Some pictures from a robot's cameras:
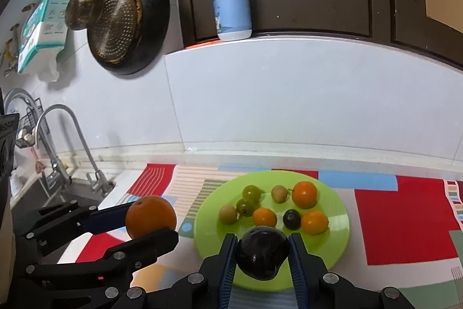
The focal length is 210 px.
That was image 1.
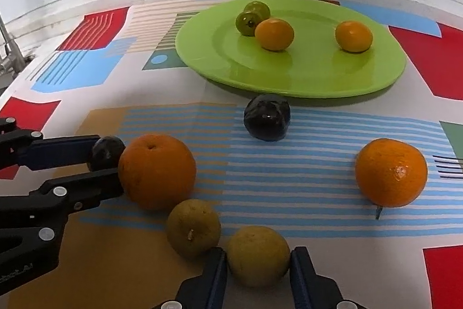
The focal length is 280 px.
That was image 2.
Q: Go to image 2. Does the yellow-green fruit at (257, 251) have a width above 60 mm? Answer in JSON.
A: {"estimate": false}
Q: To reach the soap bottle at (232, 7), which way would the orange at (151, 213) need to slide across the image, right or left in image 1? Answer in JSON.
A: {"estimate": "right"}
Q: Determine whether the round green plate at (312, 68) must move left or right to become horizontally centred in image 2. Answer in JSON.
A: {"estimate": "left"}
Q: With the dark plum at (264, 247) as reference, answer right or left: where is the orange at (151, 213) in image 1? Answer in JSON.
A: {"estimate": "left"}
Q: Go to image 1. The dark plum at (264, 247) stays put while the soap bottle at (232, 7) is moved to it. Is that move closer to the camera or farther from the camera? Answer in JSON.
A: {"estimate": "closer"}
